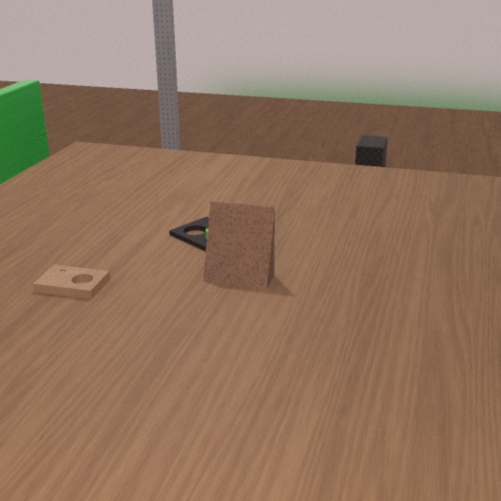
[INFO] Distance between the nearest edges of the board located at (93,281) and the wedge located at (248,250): 0.15 m
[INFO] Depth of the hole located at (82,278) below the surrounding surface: 0.01 m
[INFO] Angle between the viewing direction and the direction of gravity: 64°
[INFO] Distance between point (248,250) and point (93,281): 0.25 m
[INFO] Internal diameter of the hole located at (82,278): 0.03 m
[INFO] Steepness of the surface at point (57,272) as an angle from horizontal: 1°
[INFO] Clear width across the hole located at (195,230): 0.04 m
